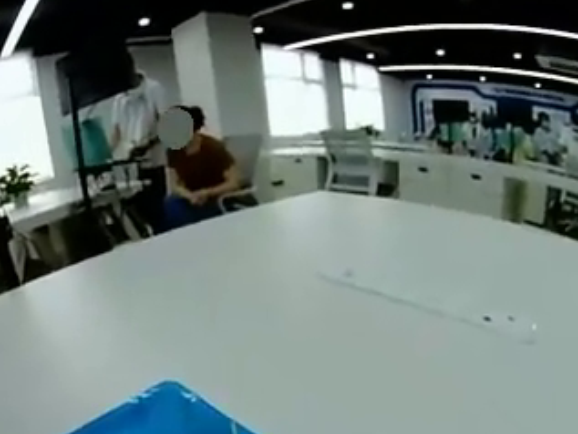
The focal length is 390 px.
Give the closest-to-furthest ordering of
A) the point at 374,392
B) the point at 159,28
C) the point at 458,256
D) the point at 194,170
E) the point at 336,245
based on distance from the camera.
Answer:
1. the point at 374,392
2. the point at 458,256
3. the point at 336,245
4. the point at 194,170
5. the point at 159,28

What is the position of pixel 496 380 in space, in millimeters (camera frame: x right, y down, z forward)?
(189, 127, 283)

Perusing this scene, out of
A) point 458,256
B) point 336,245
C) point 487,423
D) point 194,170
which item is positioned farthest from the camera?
point 194,170

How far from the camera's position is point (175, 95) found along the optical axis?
15.025ft

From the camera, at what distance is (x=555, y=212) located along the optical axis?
3680 millimetres

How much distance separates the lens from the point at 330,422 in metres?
0.247

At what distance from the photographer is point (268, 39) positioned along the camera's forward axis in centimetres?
508.3

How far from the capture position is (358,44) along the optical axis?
5.528 meters

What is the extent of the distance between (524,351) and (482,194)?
220.3 centimetres

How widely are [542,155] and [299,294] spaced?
496.9cm

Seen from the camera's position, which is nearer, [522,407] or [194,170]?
[522,407]

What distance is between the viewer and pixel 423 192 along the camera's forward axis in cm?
255.7

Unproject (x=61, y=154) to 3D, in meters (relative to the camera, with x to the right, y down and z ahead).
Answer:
(-2.435, -0.851, 3.725)

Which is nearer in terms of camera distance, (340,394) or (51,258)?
(340,394)

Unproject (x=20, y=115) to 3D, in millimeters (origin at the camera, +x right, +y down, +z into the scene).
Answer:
(-2743, -1317, 3355)

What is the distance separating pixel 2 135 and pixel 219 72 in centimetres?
233.4

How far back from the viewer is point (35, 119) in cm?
348.4

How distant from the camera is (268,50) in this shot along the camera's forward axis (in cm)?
512.8

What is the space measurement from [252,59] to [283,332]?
403.9 centimetres

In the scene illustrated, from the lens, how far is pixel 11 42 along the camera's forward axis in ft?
9.394

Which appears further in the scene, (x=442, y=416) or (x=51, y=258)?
(x=51, y=258)

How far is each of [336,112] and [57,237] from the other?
4836 millimetres

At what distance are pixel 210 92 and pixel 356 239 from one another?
336.7 cm
